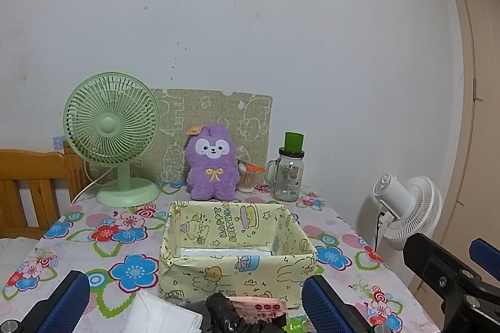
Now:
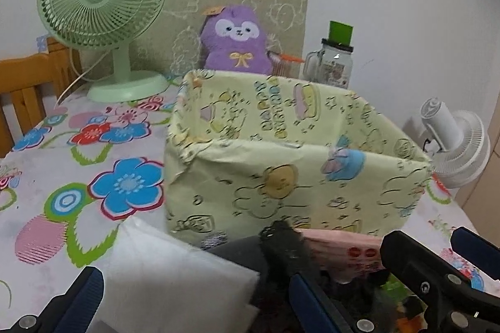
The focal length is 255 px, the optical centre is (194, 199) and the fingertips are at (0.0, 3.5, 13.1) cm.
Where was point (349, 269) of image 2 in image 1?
[259, 316]
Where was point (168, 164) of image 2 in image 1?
[160, 266]
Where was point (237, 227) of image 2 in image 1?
[195, 296]
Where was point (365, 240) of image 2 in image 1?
[265, 301]
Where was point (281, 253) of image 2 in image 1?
[214, 307]
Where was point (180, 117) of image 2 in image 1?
[167, 243]
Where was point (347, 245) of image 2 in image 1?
[254, 304]
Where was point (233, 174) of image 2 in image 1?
[190, 271]
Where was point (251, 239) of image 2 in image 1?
[202, 301]
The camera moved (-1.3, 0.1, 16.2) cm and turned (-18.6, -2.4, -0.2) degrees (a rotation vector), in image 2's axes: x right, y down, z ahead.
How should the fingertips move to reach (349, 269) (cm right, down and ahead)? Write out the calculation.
Same point in image 1: (259, 316)
Lens distortion: too large to triangulate
Estimated depth ≈ 14.1 cm
Right of the camera ≈ 10.2 cm
Down from the camera ≈ 4.6 cm
From the fingertips = (right, down, depth) − fingertips = (10.2, 4.6, 14.1) − (0.0, 3.5, 13.1) = (10.2, 1.1, 1.0) cm
Would the fingertips close on that exact spot? no
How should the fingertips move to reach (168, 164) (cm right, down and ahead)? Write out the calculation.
Same point in image 1: (160, 266)
Lens distortion: too large to triangulate
Estimated depth ≈ 14.1 cm
Right of the camera = (x − centre x) × depth / focal length = (168 − 194) × 14.1 / 255 = -1.4 cm
Down from the camera = (y − centre y) × depth / focal length = (164 − 199) × 14.1 / 255 = -1.9 cm
From the fingertips = (right, down, depth) − fingertips = (-1.4, -1.9, 14.1) − (0.0, 3.5, 13.1) = (-1.4, -5.4, 1.0) cm
Would the fingertips close on that exact spot? no
